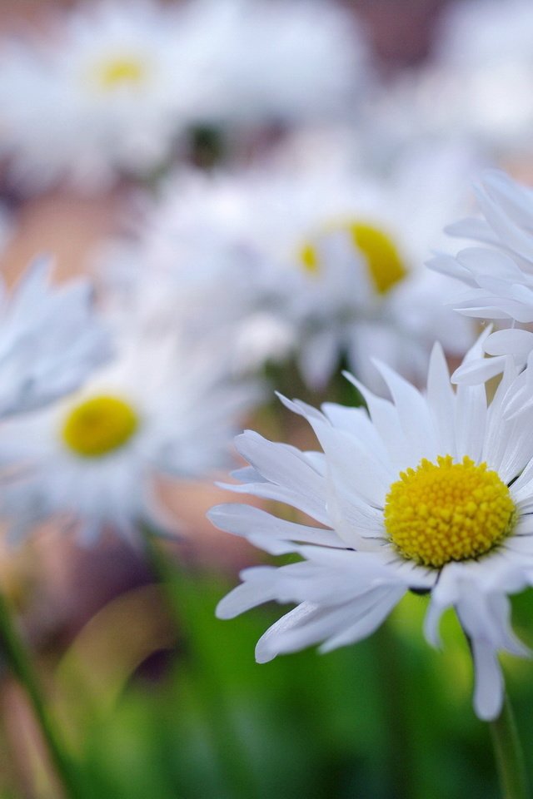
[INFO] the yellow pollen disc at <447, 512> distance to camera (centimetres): 16.3
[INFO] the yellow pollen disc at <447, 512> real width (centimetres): 1.3
